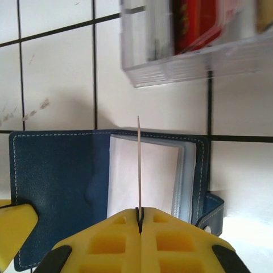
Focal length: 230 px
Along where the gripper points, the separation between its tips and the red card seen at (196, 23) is 5.9 cm.
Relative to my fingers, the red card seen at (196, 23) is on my right.
